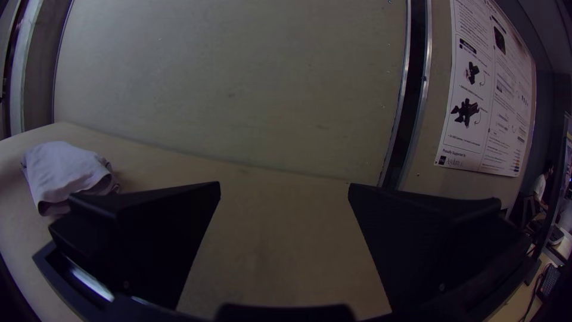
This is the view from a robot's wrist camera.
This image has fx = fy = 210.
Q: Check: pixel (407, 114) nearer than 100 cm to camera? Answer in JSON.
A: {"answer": true}
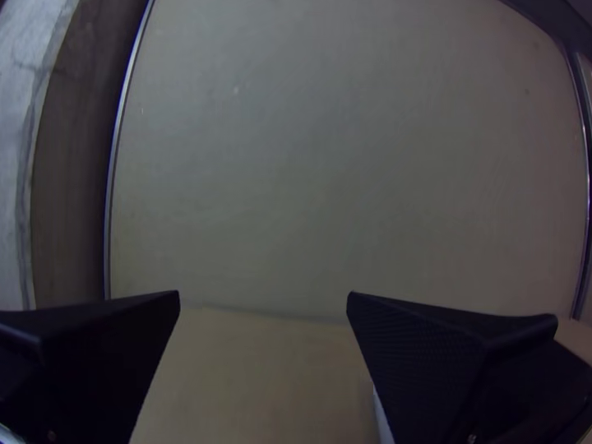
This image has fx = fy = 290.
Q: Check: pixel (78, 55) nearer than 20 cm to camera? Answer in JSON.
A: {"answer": false}
